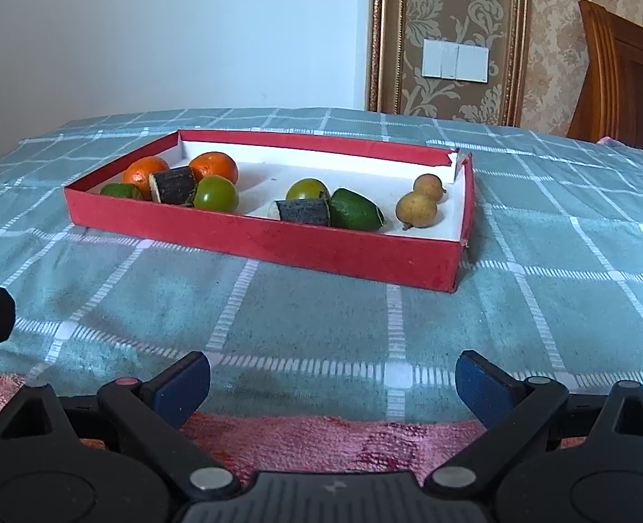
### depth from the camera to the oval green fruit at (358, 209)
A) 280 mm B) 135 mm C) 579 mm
A

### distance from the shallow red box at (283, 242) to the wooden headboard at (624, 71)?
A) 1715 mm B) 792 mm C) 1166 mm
C

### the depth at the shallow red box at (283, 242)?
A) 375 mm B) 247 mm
B

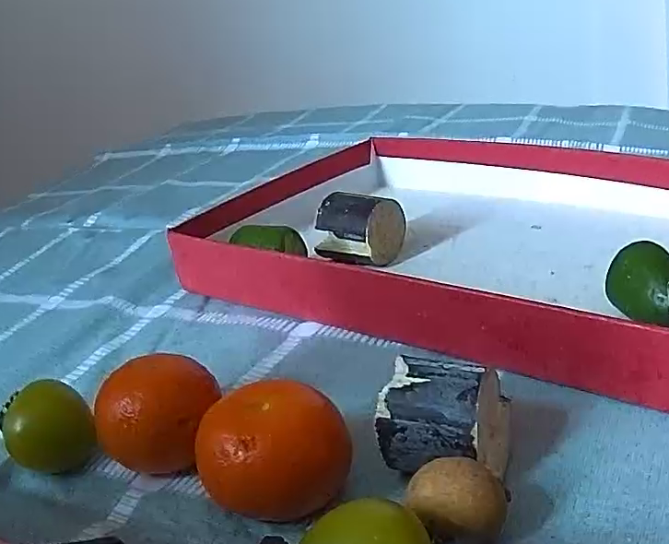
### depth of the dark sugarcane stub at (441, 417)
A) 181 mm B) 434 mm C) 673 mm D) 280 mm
A

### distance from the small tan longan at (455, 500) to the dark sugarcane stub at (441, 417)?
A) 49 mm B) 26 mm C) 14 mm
B

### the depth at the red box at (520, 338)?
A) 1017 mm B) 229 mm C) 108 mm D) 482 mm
B

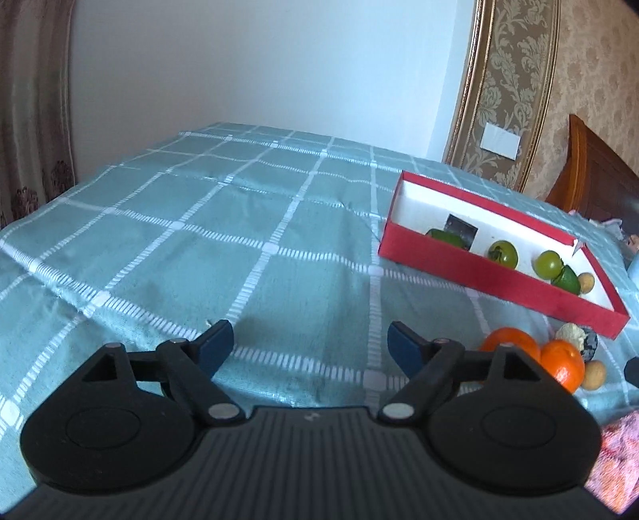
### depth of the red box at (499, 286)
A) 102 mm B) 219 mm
B

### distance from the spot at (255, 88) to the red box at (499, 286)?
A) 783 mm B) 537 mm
A

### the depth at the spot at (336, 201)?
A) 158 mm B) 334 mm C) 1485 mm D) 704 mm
B

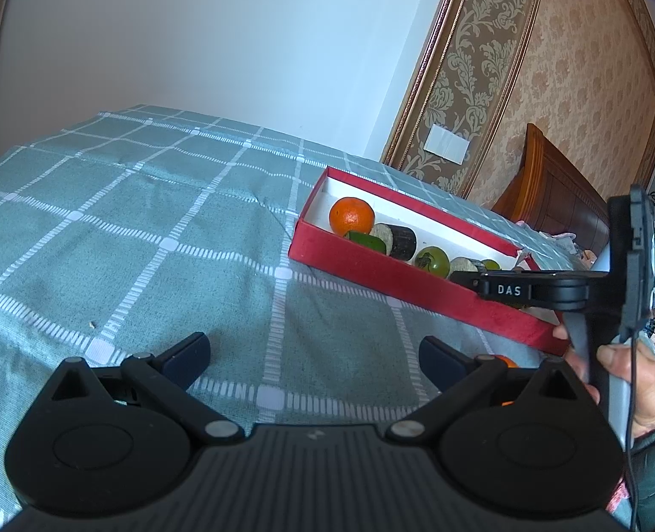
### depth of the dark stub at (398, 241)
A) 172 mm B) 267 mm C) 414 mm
B

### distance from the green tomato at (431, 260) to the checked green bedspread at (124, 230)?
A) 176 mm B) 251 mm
B

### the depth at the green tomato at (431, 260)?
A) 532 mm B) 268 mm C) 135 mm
B

